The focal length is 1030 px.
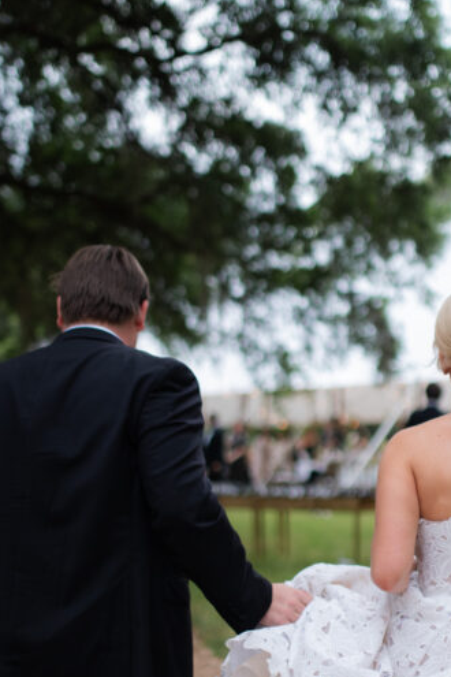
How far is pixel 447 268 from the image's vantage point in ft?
54.7

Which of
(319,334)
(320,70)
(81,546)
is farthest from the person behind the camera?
(319,334)

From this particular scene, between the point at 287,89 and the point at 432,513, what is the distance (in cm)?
947

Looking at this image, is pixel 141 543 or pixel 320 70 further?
pixel 320 70

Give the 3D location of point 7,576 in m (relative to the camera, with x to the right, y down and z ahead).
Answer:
(-0.51, 0.55, 2.37)

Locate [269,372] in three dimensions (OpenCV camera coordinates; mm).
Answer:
(593, 461, 13676)

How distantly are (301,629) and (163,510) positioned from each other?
1.39 ft

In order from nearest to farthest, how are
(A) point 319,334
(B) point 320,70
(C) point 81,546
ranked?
(C) point 81,546, (B) point 320,70, (A) point 319,334

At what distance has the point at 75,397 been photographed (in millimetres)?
2441

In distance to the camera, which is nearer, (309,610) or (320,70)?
(309,610)

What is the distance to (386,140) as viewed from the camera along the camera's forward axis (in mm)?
11110

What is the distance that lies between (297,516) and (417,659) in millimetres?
18468

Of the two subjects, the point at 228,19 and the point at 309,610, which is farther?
the point at 228,19

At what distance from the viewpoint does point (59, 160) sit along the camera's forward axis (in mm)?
12570

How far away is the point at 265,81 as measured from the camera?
37.0 feet

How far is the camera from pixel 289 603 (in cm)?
248

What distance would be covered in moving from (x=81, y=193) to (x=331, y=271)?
3.10 meters

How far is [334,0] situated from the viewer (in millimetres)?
11201

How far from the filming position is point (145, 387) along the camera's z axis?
2.41m

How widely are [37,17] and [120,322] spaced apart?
8621mm

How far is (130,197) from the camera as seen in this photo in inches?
474

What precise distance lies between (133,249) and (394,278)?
328 centimetres

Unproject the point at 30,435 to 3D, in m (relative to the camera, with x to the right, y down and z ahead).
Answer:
(-0.45, 0.23, 2.41)
